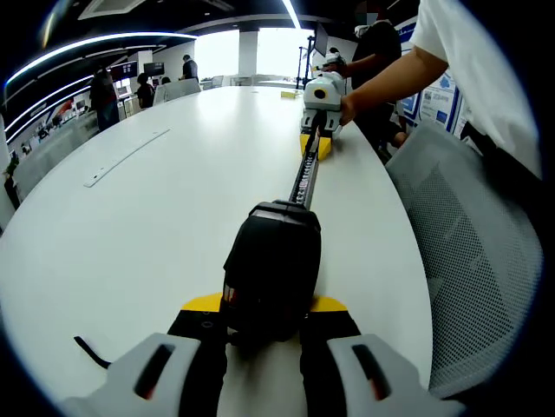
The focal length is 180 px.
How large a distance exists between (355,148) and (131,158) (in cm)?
53.3

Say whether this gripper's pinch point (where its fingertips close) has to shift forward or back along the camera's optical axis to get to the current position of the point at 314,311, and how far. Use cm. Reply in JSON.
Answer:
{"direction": "back", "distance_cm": 2.8}

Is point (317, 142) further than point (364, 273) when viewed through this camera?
Yes

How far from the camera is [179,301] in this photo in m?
0.13

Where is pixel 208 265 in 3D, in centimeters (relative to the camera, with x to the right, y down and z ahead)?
(-5.8, 5.0, 15.8)

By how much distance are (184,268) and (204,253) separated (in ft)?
0.08

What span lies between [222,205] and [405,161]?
0.36 meters

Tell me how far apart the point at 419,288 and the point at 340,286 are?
0.10 metres

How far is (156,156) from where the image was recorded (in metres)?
0.31

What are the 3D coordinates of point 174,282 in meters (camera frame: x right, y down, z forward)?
(-0.088, 0.064, 0.140)

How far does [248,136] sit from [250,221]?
35.4 centimetres

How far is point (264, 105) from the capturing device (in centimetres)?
70.0

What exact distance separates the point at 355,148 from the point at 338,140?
0.05 metres

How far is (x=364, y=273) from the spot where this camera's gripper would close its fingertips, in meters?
0.10

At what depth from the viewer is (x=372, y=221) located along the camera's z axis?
0.22 meters

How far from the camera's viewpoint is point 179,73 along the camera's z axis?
12.804 feet

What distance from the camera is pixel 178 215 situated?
7.85 inches

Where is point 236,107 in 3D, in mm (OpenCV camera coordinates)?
(-144, -425, 653)

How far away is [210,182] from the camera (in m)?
0.25

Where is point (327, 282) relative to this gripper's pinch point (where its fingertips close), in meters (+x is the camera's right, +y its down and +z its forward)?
(0.047, 0.007, 0.038)

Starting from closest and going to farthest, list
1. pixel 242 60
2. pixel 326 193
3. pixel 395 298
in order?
pixel 395 298
pixel 326 193
pixel 242 60

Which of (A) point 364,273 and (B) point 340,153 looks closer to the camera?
(A) point 364,273

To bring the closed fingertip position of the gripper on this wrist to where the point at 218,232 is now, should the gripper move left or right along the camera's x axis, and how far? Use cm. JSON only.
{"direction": "left", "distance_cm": 5.9}

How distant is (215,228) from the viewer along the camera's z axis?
190 millimetres

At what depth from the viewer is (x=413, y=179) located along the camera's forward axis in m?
0.26

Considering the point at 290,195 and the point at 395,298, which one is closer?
the point at 395,298

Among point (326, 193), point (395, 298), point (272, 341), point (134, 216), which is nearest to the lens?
point (272, 341)
